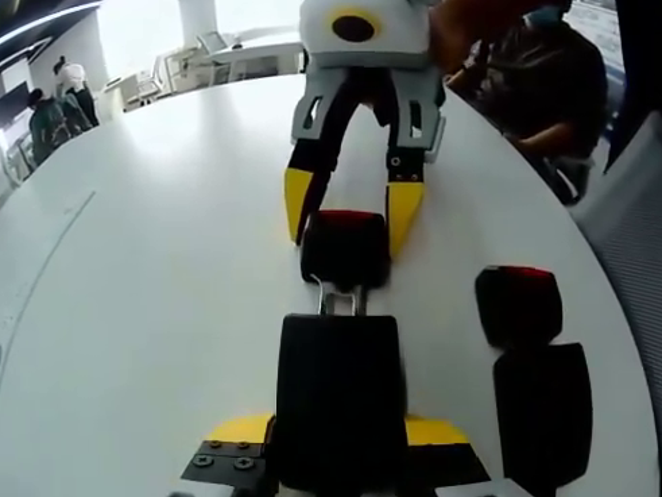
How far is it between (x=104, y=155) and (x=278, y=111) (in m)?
0.321

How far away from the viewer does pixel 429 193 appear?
0.768ft

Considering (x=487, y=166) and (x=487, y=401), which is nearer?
(x=487, y=401)

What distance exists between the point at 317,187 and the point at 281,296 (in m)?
0.072

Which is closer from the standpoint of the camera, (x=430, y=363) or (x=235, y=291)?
(x=430, y=363)

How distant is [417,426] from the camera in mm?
86

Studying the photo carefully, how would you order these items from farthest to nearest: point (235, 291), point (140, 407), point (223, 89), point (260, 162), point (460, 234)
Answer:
1. point (223, 89)
2. point (260, 162)
3. point (460, 234)
4. point (235, 291)
5. point (140, 407)

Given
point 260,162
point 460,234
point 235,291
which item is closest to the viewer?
point 235,291

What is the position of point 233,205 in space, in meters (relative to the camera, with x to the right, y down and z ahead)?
(-0.080, -0.037, 0.227)

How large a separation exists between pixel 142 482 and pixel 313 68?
277 millimetres

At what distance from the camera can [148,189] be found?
0.855 feet

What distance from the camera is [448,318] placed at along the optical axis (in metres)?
0.151

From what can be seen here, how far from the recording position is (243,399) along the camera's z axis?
12.2 centimetres

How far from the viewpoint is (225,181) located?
25.4 cm

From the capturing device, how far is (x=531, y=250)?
189mm

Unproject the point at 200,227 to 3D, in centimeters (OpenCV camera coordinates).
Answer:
(-10.3, -1.9, 21.0)

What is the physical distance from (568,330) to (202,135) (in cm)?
44.8

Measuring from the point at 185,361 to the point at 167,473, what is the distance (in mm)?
64

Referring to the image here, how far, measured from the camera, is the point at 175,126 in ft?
1.309

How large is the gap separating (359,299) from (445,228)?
9.7 cm

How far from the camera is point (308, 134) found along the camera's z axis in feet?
0.581

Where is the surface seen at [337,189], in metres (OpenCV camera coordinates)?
(0.006, -0.049, 0.236)

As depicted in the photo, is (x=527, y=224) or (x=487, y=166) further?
(x=487, y=166)
